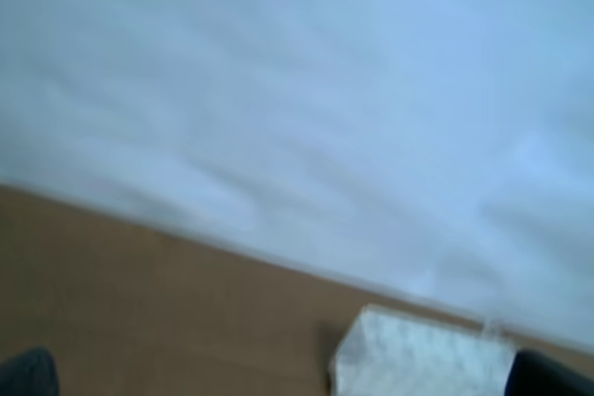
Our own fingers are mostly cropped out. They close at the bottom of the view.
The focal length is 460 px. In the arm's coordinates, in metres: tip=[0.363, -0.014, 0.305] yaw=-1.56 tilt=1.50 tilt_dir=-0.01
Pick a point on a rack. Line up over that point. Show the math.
Rack: at (420, 370)
Where the gripper would land: below the picture
Error right in the picture ≈ 0.209 m
Error up in the picture ≈ 0.249 m
Picture right, in the arm's axes = (cos(yaw), sin(yaw)) = (cos(-1.56), sin(-1.56)) = (0.011, -1.000)
Picture up, in the arm's axes = (-sin(yaw), cos(yaw)) = (1.000, 0.011)
Move = error right * picture right + error up * picture up = 0.209 * (0.011, -1.000) + 0.249 * (1.000, 0.011) = (0.251, -0.206) m
New position = tip + move = (0.363, -0.014) + (0.251, -0.206) = (0.614, -0.220) m
Length of the move = sqrt(0.251^2 + (-0.206)^2) = 0.325 m
Lined up before the move (within 0.02 m)? 0.325 >= 0.02, so no
